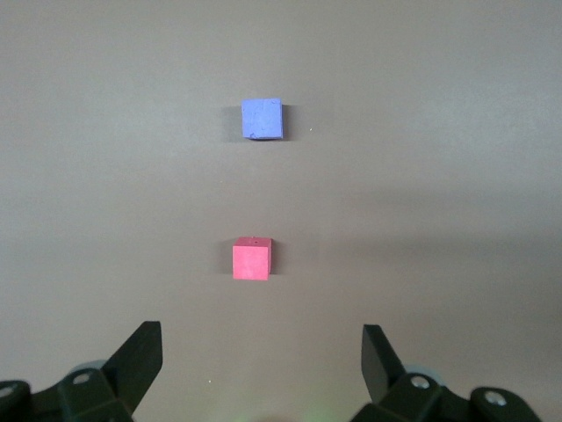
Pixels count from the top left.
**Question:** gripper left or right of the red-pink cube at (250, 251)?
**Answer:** right

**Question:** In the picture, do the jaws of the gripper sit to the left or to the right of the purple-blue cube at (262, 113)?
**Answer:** right

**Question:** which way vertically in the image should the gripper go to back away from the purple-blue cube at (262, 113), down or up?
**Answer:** down

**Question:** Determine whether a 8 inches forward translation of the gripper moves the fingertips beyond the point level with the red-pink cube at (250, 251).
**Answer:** Nope.

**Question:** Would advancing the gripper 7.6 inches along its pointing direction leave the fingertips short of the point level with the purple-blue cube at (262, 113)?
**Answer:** Yep.

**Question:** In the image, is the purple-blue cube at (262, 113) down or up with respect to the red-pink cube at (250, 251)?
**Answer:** up

